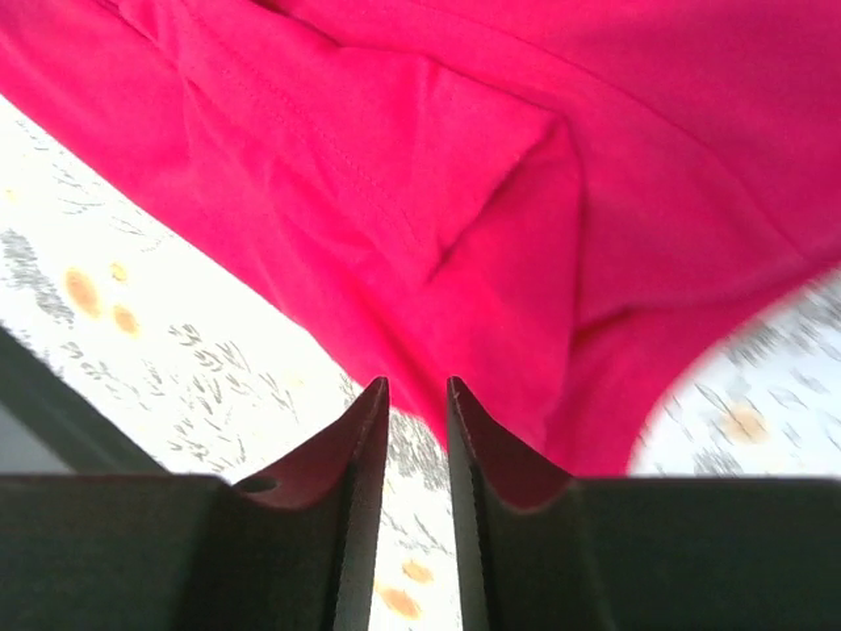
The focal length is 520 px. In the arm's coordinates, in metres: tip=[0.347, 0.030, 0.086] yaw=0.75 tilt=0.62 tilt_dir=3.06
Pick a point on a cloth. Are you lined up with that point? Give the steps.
Cloth: at (532, 200)
Going straight down, the gripper lands at: (482, 317)
Offset right in the image ≈ 0.016 m
Offset up in the image ≈ 0.045 m
Image right, in the arm's axes = (cos(yaw), sin(yaw)) = (cos(0.75), sin(0.75)) = (0.732, 0.682)
Image up, in the arm's axes = (-sin(yaw), cos(yaw)) = (-0.682, 0.732)
Move = offset right · image right + offset up · image up = 0.016 · (0.732, 0.682) + 0.045 · (-0.682, 0.732) = (-0.019, 0.044) m
New position = tip + move = (0.347, 0.030) + (-0.019, 0.044) = (0.328, 0.074) m
Length of the move = √((-0.019)² + 0.044²) = 0.048 m
Lined up (within 0.02 m)? 0.048 ≥ 0.02, so no
